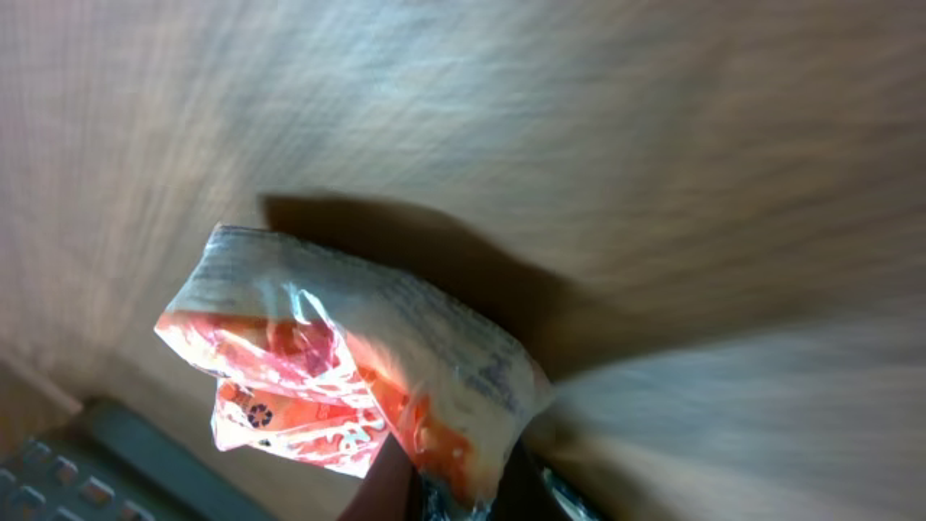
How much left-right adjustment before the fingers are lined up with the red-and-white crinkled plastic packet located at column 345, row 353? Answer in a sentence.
Relative to the jaws, the side-to-side position of the red-and-white crinkled plastic packet located at column 345, row 353 is 1.9 cm to the left.
